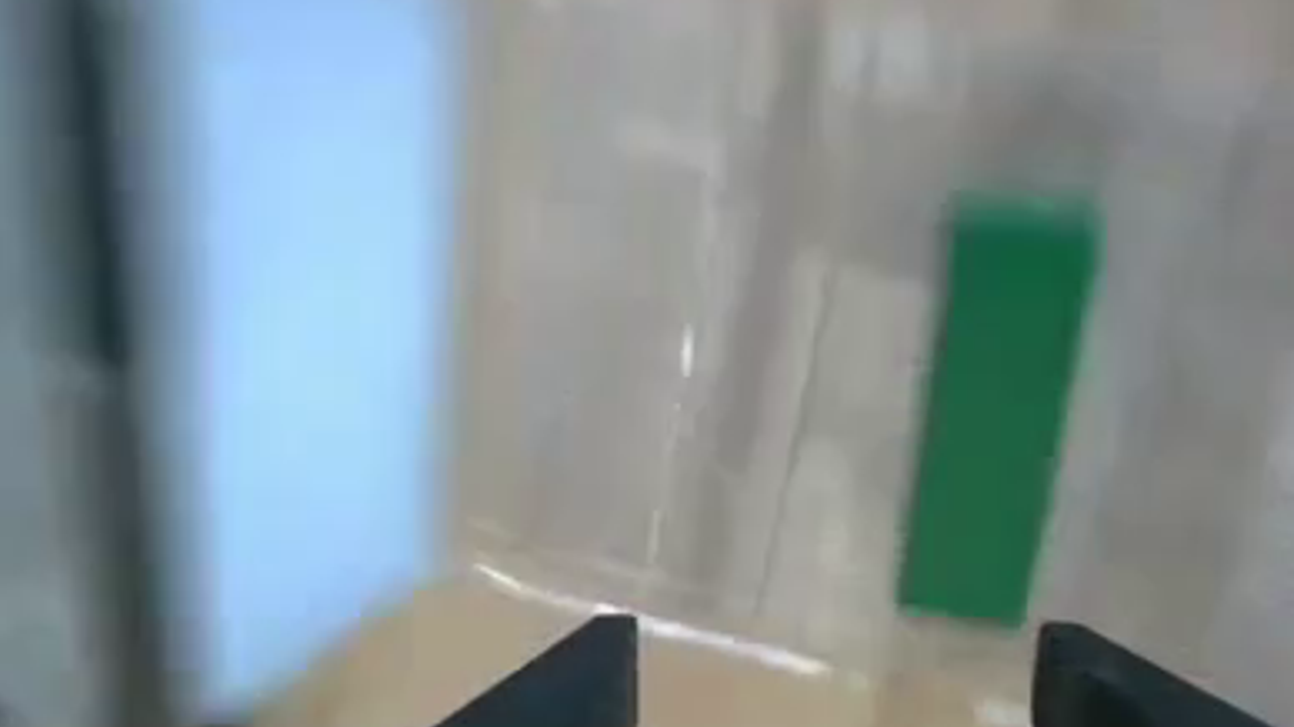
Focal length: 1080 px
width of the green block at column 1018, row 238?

2.6 centimeters

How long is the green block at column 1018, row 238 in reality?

Maybe 8.4 centimeters.

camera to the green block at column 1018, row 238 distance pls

Maybe 19.1 centimeters.

